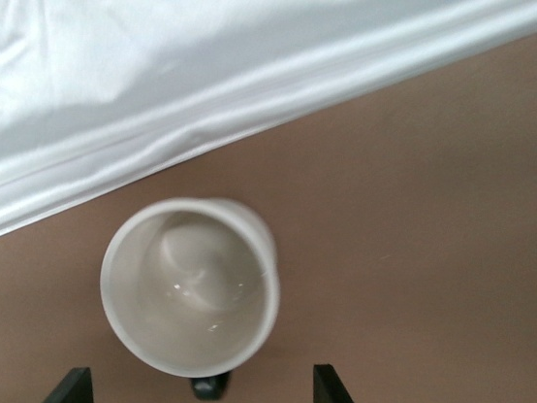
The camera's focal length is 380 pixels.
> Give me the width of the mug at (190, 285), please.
That'd be about 12.9 cm.
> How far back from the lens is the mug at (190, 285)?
Roughly 27.9 cm from the viewpoint.
